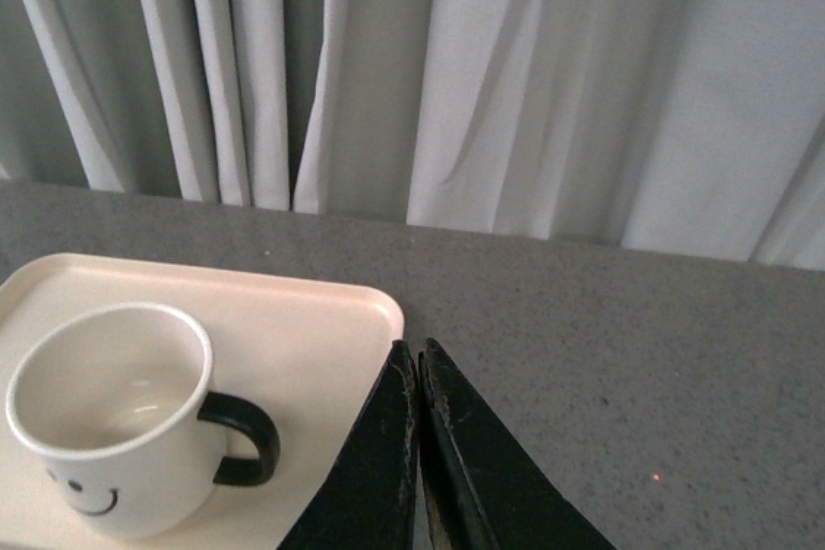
The object referred to as the mug near (113, 401) is roughly 11.8 centimeters long.
The distance between the lens and the mug near (113, 401) is 35.5 centimeters.
